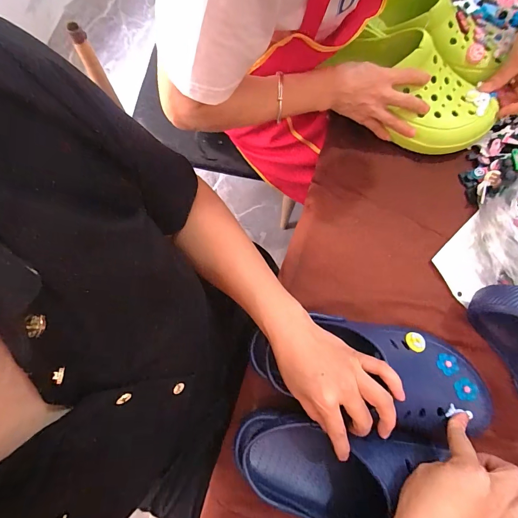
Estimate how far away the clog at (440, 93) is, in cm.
45.9
